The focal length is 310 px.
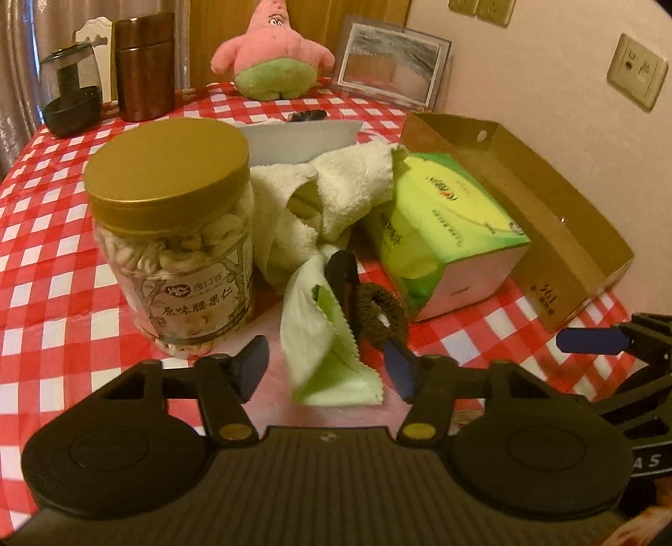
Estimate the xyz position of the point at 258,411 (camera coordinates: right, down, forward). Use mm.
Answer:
(-45, 95, 186)

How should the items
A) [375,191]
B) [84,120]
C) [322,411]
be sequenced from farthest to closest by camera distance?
[84,120]
[375,191]
[322,411]

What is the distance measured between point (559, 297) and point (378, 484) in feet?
0.945

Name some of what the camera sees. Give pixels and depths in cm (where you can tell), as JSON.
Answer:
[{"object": "green tissue pack", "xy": [445, 227], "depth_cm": 20.2}, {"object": "white box", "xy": [303, 139], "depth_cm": 24.1}, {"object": "pale green cloth", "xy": [332, 357]}, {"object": "brown hair scrunchie", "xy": [380, 313], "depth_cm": 21.8}, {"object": "pink star plush", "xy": [269, 51], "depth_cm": 43.7}, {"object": "gold-lidded nut jar", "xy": [177, 235], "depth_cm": 13.4}]

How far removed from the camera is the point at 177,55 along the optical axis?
0.484 metres

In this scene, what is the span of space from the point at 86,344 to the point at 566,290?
0.420 metres

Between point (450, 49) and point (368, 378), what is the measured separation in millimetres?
664

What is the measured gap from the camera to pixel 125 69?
14.21 inches

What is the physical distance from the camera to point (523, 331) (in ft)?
0.830

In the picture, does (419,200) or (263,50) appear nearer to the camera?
(419,200)

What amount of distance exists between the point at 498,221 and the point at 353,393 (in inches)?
6.57

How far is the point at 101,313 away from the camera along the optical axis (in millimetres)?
210

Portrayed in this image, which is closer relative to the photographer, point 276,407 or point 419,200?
point 276,407

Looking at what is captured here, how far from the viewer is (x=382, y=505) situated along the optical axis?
0.132 feet

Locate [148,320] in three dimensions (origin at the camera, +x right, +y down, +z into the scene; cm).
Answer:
(-11.3, 3.4, 17.2)

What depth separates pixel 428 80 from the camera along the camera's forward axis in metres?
0.523

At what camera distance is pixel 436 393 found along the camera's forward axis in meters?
0.076

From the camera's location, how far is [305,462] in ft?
0.169
